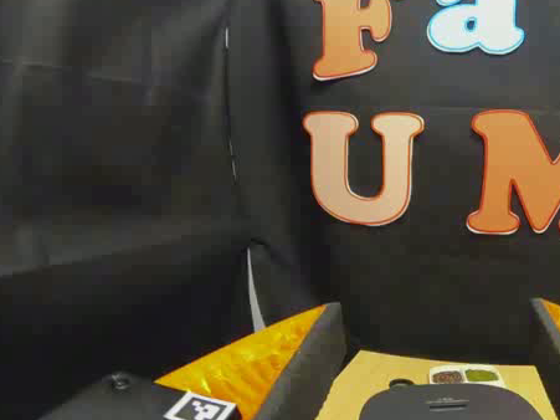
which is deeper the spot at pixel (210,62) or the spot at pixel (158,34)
spot at pixel (210,62)
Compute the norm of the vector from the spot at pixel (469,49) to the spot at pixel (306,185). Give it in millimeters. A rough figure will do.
516
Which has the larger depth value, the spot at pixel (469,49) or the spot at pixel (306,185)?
spot at pixel (306,185)
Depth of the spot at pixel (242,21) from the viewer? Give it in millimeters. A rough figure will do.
954
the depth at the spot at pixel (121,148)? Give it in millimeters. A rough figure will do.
754
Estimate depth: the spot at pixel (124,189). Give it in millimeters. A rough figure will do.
765
